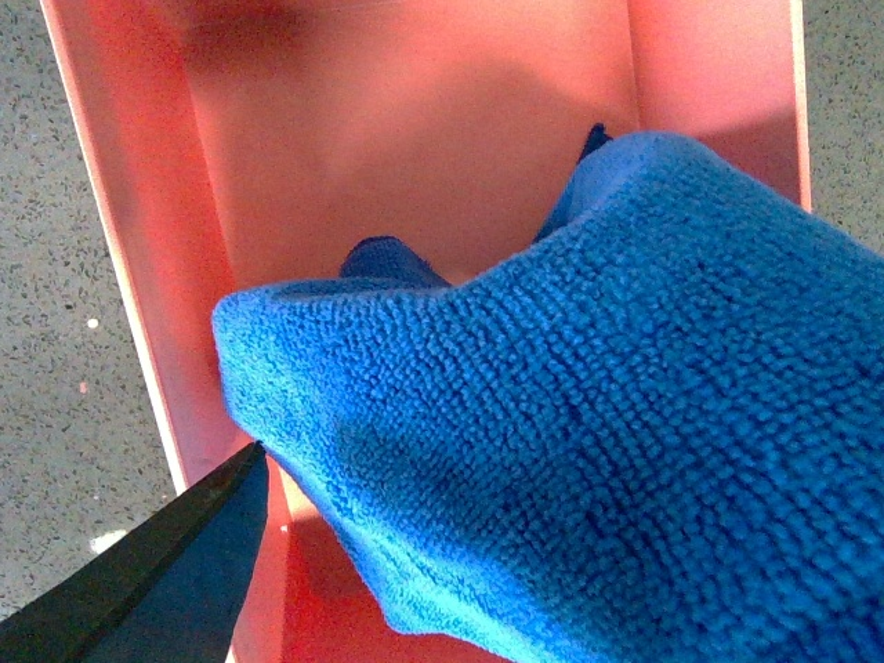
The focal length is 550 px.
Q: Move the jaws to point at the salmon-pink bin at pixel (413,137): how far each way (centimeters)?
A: 2.2 cm left, 2.3 cm up
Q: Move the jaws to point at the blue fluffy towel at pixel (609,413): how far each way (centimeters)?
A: 1.3 cm right, 2.7 cm up
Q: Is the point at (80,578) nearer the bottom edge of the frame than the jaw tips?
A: yes
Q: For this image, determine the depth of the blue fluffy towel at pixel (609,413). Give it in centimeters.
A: roughly 6.8 cm
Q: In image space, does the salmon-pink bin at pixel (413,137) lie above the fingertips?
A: yes
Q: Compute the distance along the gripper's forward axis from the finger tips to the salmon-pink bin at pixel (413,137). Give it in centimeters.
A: roughly 19.2 cm
